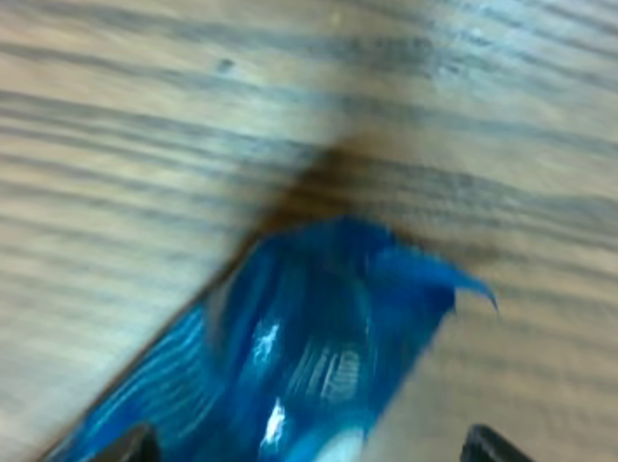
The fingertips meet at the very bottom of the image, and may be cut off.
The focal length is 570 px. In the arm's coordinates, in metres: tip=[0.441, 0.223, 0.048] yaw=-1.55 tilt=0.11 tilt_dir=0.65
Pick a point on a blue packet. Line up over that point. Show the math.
Blue packet: pixel (264, 382)
Where the gripper would land: (315, 367)
Gap right in the picture: about -0.011 m
Gap up in the picture: about -0.004 m
Picture right, in the arm's axes = (cos(yaw), sin(yaw)) = (cos(-1.55), sin(-1.55)) = (0.021, -1.000)
Picture up, in the arm's axes = (-sin(yaw), cos(yaw)) = (1.000, 0.021)
Move = gap right * picture right + gap up * picture up = -0.011 * (0.021, -1.000) + (-0.004) * (1.000, 0.021) = (-0.004, 0.011) m
Target = tip + move = (0.441, 0.223) + (-0.004, 0.011) = (0.437, 0.234) m
Distance to move = sqrt((-0.004)^2 + 0.011^2) = 0.012 m
Lined up to begin with (within 0.02 m)? 0.012 < 0.02, so yes
